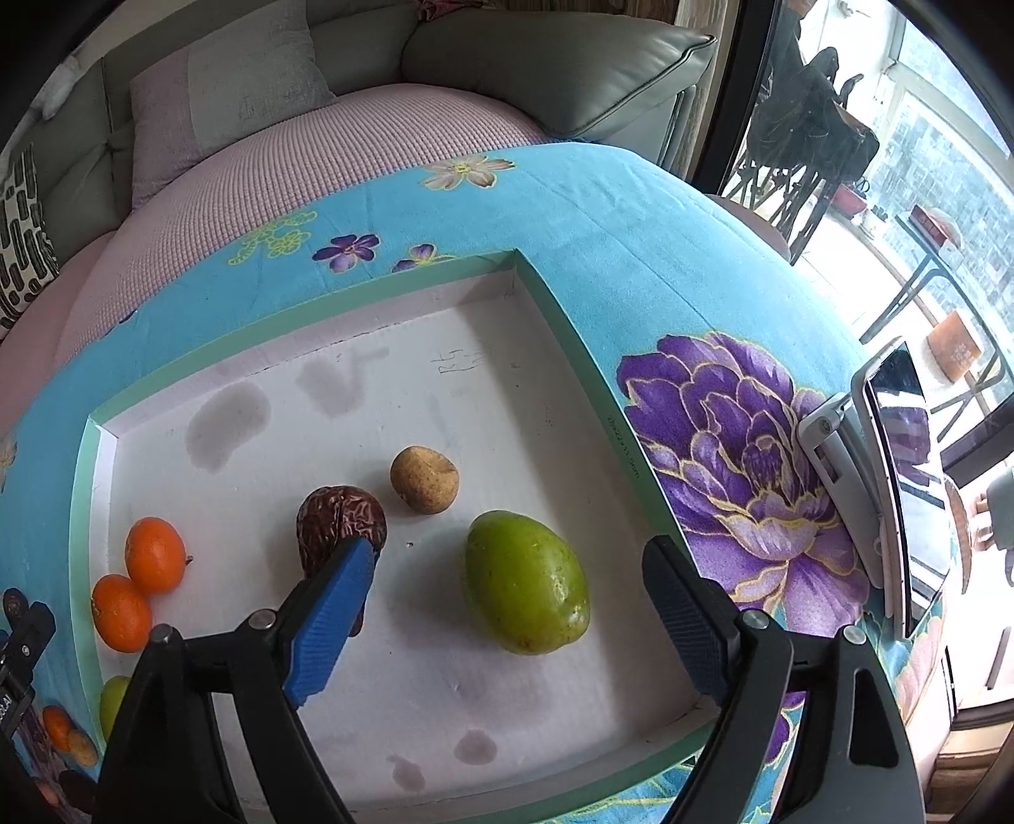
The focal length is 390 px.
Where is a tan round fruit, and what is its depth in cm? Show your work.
Position in the image: (424, 478)
Edge pixels: (399, 453), (450, 505)
Size in the image = √((450 - 399)² + (505 - 453)²) = 73 px
Physical size ≈ 2.7 cm
Depth = focal length × physical size / size in the image = 390 × 2.7 / 73 = 14.4 cm
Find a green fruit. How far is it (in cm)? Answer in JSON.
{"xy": [526, 583], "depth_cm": 10.8}
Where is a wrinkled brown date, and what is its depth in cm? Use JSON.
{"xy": [339, 520], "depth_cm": 12.0}
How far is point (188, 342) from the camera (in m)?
0.196
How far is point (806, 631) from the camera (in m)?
0.124
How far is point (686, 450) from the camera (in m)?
0.164
